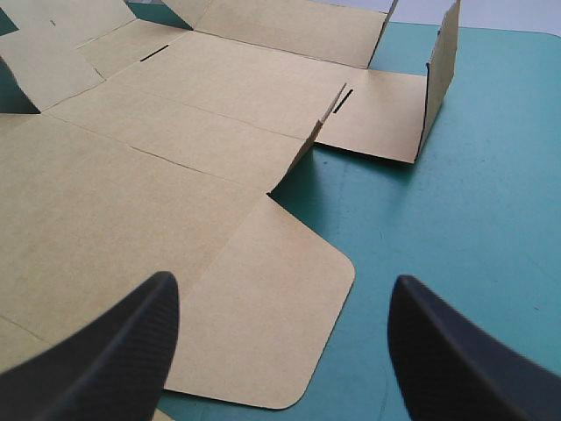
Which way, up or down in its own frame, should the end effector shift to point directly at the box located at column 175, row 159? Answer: down
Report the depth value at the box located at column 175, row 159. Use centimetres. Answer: 42.2 cm
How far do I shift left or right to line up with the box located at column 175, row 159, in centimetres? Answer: left by 10.3 cm
